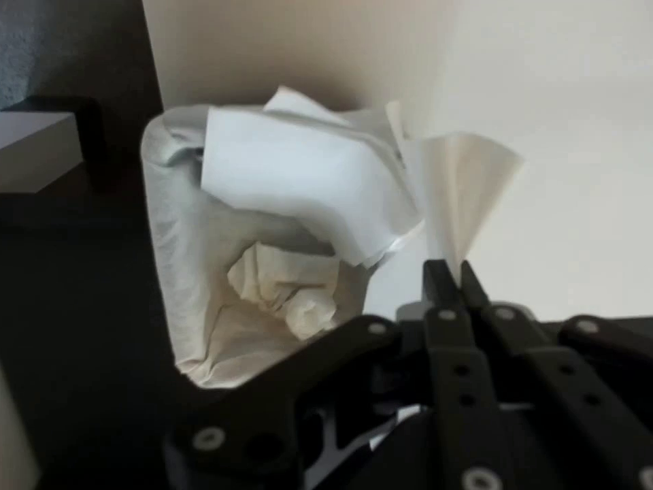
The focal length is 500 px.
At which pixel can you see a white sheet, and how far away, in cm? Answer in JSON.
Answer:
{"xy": [305, 162], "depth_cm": 26.7}

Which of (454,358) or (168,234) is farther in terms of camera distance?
(168,234)

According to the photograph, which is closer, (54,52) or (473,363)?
(473,363)

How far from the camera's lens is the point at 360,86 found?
1.090 ft

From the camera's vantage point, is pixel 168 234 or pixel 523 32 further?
pixel 523 32

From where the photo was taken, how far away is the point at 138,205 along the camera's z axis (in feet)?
2.344

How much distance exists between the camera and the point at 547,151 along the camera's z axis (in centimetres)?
35.4

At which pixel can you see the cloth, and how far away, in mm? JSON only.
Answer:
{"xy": [462, 180], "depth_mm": 155}

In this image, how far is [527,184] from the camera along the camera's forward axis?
36.5cm

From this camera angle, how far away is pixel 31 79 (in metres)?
1.067

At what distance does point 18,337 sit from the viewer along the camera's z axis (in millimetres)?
759

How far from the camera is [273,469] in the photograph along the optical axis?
0.087m

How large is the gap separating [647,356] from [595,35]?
0.942ft

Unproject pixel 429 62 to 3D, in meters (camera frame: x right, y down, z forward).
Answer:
(0.068, -0.120, 0.325)

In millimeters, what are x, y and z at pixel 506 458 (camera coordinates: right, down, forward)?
(26, 31, 71)

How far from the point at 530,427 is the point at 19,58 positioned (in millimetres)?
1232

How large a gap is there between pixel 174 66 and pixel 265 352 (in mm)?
199

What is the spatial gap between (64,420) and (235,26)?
30.41 inches

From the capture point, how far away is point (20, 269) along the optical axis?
27.77 inches
